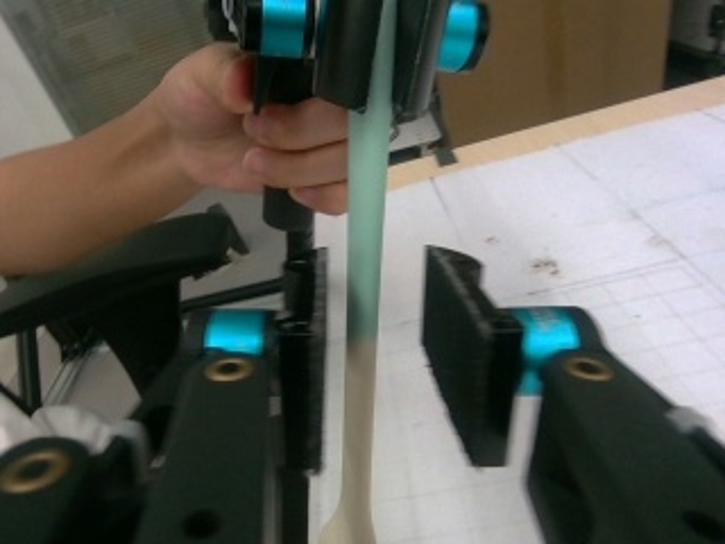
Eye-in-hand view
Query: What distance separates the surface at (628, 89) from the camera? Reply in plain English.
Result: From the viewpoint of this photo, the surface at (628, 89) is 1.944m away.
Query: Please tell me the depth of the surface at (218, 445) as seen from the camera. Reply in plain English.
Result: Along the camera's viewing axis, the surface at (218, 445) is 0.053m out.
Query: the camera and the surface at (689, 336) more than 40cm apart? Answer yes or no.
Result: No
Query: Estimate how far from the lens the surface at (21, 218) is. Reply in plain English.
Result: The camera is separated from the surface at (21, 218) by 0.341m.
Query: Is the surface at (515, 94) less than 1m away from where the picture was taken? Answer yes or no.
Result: No
